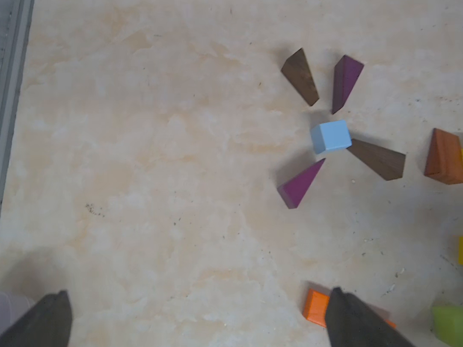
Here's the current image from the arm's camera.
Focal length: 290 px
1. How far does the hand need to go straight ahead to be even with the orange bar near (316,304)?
about 13.6 centimetres
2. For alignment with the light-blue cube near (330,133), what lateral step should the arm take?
15.9 centimetres to the right
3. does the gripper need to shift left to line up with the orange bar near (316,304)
no
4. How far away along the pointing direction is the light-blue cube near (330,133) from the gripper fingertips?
about 23.2 centimetres
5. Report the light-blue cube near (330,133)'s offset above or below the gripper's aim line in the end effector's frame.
5.4 centimetres down
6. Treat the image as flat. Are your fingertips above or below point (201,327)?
above
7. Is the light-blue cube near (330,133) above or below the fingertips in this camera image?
above
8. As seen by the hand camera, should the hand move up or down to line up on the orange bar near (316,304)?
down
